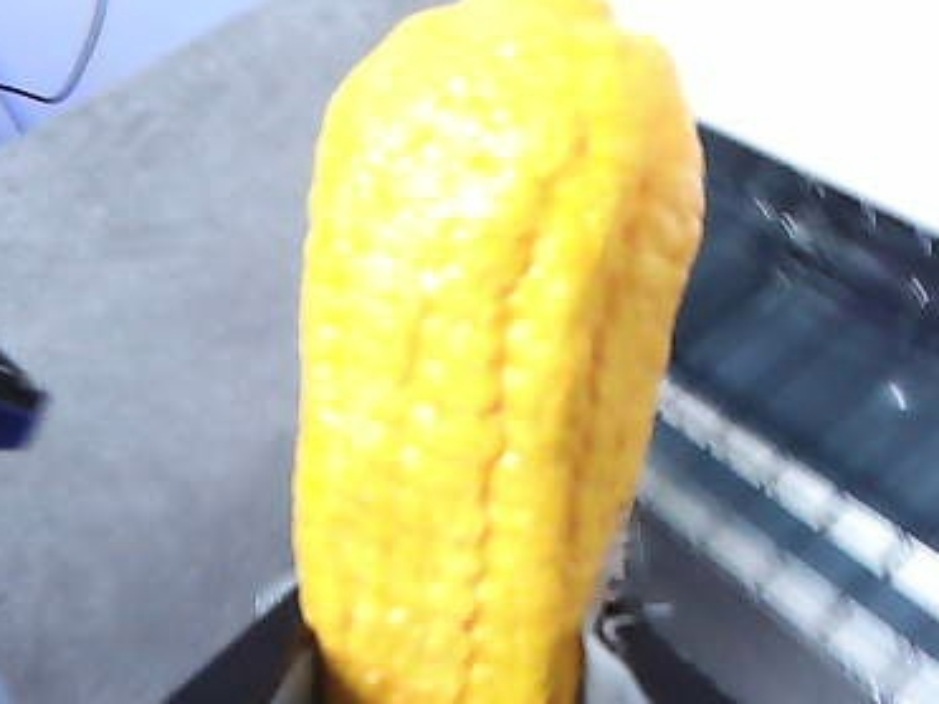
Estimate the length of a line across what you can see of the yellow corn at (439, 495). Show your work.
Actual size ≈ 3.3 cm
Opposite edges: (295, 481), (625, 515)
Apparent size = √((625 − 295)² + (515 − 481)²) = 332 px
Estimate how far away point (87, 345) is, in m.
0.60
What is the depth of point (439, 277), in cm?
9.9
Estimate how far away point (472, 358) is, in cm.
10.0
